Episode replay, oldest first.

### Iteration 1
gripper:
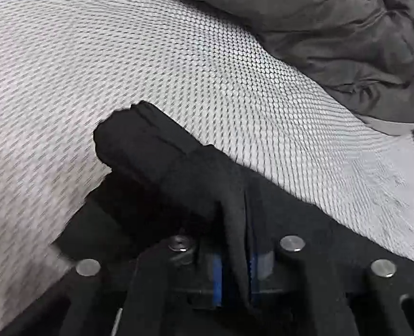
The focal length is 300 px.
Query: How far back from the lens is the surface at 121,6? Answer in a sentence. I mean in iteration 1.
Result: The surface at 121,6 has a depth from the camera of 38.2cm.

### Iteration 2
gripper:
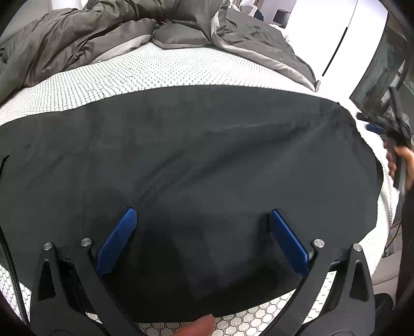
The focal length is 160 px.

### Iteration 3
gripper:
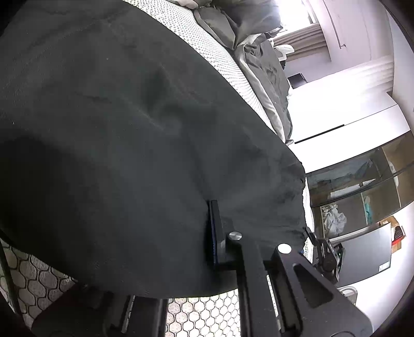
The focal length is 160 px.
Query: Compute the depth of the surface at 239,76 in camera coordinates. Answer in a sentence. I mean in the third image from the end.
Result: The camera sees the surface at 239,76 at a depth of 43.7cm.
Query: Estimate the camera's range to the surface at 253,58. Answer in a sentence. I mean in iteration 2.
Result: The distance between the camera and the surface at 253,58 comes out to 44.3cm.
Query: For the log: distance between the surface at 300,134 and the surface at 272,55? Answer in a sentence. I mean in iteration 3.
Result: Going straight from the surface at 300,134 to the surface at 272,55 covers 176.4cm.
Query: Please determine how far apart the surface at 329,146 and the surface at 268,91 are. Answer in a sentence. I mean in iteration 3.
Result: A string stretched from the surface at 329,146 to the surface at 268,91 would measure 205.8cm.
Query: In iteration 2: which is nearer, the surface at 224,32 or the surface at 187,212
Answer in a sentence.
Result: Between the surface at 224,32 and the surface at 187,212, the one more in the foreground is the surface at 187,212.
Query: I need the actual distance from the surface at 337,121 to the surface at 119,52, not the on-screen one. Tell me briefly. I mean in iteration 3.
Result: Straight-line distance, the surface at 337,121 to the surface at 119,52: 271.7cm.
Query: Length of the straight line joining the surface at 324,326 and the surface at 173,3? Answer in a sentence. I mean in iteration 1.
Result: The direct distance between the surface at 324,326 and the surface at 173,3 works out to 50.4cm.
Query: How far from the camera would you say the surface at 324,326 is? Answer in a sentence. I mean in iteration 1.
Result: From the lens, the surface at 324,326 is about 5.4cm away.
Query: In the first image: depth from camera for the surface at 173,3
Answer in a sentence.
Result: The surface at 173,3 has a depth from the camera of 44.3cm.
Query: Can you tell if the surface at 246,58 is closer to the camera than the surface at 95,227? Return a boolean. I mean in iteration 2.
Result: false
